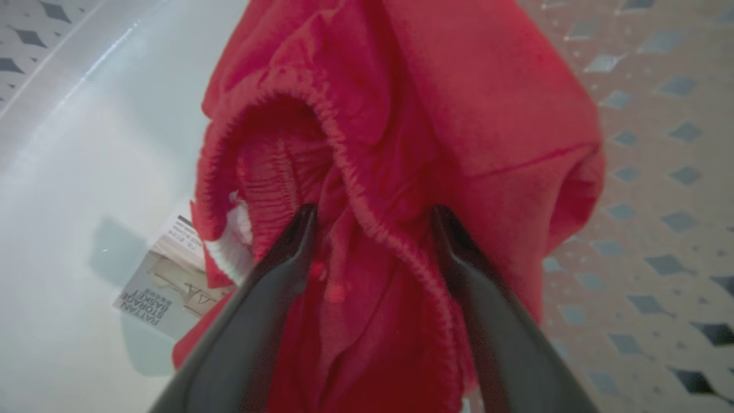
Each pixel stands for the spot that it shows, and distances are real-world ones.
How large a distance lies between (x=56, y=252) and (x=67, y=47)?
86mm

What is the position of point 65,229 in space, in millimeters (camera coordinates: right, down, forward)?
(-133, 14, 116)

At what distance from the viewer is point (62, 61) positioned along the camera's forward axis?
9.7cm

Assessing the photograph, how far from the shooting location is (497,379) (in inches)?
2.32

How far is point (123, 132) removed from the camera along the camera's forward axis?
118 mm

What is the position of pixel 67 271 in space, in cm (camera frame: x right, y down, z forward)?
(-13.4, 3.3, 11.8)

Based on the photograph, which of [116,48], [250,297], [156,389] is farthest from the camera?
[156,389]

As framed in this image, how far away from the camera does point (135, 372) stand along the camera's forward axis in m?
0.128

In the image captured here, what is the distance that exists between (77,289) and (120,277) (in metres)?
0.019

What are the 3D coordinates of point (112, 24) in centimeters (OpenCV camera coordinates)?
(-9.9, -6.8, 10.3)

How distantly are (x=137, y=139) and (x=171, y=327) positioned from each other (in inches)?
3.49

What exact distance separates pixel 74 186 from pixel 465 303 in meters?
0.163

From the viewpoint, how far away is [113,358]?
126mm

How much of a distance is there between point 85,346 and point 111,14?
145 millimetres

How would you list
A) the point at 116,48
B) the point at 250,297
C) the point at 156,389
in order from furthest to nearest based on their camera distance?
the point at 156,389, the point at 116,48, the point at 250,297

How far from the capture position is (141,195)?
0.122 meters

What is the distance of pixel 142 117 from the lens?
0.119 meters

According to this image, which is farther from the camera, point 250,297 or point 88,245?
point 88,245

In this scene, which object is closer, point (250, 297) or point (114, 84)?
point (250, 297)

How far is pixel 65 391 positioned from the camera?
0.121 m

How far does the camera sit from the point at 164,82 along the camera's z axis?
12.0cm

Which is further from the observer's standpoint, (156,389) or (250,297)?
(156,389)
